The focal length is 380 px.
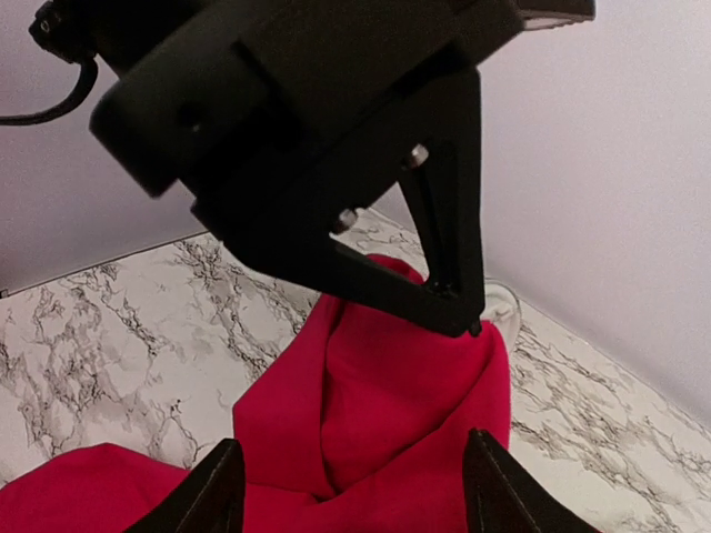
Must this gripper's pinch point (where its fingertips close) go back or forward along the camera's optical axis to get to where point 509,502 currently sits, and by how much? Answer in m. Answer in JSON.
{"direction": "back", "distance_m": 0.030}

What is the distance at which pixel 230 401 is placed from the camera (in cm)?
32.3

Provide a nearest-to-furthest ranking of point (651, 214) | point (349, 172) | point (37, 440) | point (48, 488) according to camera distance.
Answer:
point (349, 172), point (48, 488), point (37, 440), point (651, 214)

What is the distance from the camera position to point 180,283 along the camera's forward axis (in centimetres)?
44.2

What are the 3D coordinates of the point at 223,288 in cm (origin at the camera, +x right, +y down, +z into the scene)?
(-15.0, 3.0, 45.3)

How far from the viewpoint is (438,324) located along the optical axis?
0.359 ft

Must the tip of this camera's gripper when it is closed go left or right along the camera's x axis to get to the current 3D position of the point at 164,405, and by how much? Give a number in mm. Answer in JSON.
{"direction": "left", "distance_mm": 164}

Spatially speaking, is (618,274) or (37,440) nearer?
(37,440)

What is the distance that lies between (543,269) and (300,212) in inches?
22.60

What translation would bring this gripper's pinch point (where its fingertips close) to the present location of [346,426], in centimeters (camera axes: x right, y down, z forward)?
(-0.1, 1.4, 5.1)

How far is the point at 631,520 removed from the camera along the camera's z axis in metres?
0.252

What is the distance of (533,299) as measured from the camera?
571mm

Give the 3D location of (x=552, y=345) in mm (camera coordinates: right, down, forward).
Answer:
(287, 114, 472)

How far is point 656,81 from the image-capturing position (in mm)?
350

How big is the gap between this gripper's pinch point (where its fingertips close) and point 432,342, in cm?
4.6

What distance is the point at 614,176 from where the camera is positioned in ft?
1.422

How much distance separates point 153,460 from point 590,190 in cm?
60.3

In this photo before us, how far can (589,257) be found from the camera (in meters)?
0.491

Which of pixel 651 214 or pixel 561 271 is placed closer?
pixel 651 214

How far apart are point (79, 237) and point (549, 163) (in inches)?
27.56

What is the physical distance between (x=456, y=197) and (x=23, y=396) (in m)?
0.396

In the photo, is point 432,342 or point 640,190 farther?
point 640,190

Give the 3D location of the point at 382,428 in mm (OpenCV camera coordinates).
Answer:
(14, 64, 139)

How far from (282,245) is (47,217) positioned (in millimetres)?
531

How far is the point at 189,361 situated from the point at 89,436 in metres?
0.127

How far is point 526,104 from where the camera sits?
0.497 metres

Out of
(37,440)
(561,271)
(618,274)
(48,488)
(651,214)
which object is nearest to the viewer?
(48,488)
